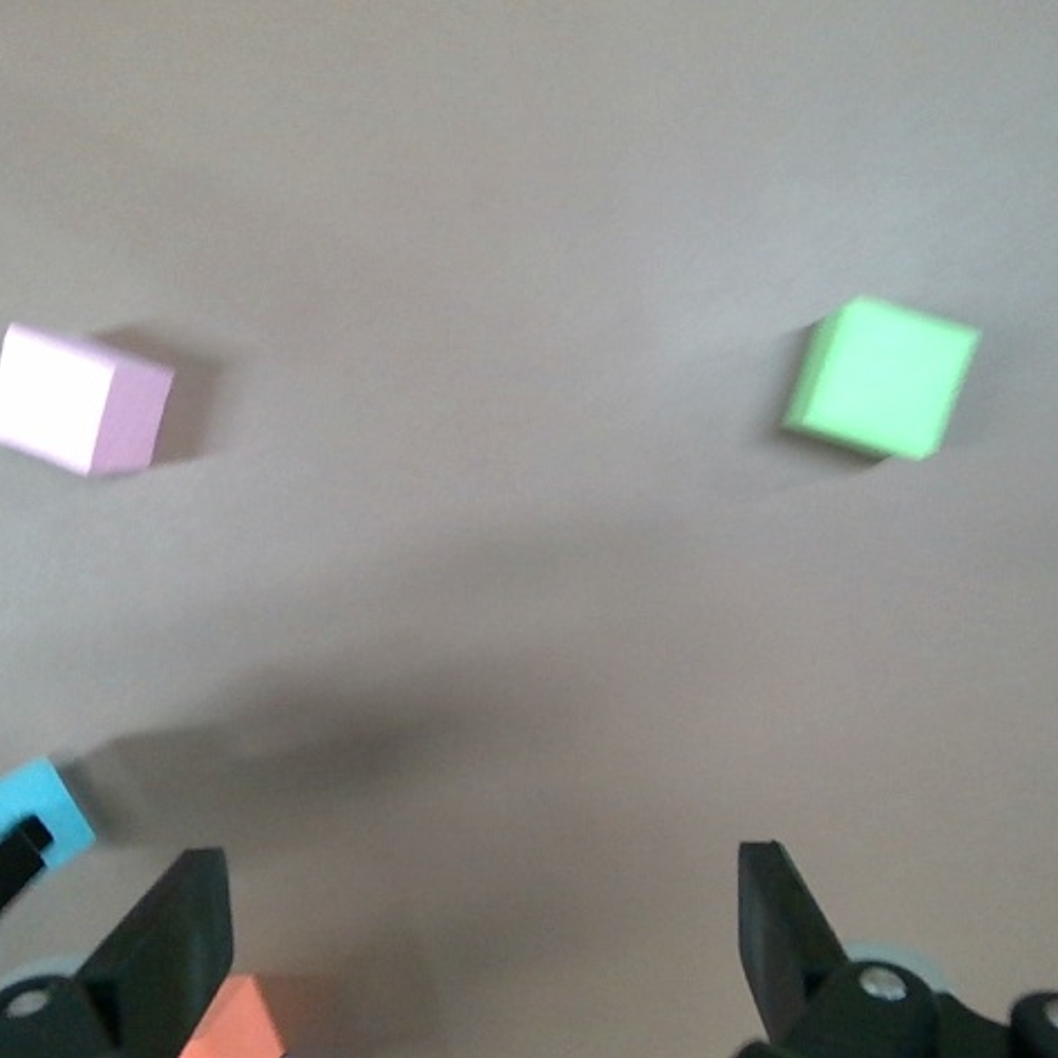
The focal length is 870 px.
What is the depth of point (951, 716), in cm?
48.3
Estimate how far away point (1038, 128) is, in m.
0.436
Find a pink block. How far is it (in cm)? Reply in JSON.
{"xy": [79, 403], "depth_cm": 44.3}
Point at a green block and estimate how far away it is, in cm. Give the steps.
Position in the image: (884, 367)
Endpoints: (807, 355), (954, 400)
Size in pixels = √((954 - 807)² + (400 - 355)²) = 154 px
True size ≈ 7.5 cm
Depth = focal length × true size / size in pixels = 870 × 7.5 / 154 = 42.4 cm
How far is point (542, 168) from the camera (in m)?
0.465
